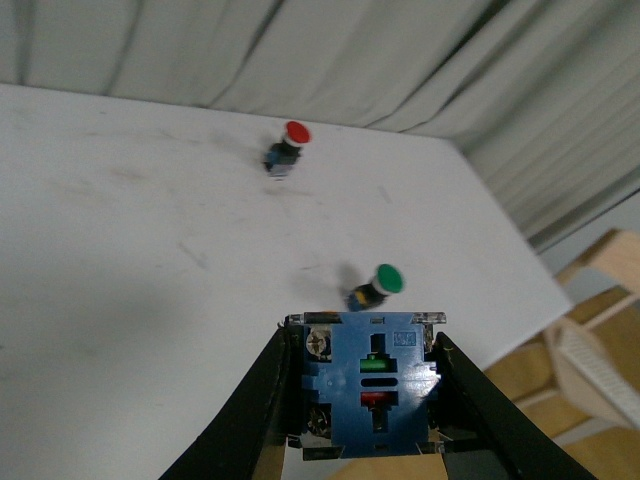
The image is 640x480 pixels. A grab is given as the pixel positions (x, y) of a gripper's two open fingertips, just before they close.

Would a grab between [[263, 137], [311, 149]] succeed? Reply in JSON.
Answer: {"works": true}

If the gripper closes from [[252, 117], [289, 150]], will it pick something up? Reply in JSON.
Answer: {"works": false, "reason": "finger_hits_object"}

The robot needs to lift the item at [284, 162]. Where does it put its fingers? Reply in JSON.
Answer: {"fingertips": [[270, 133], [306, 159]]}

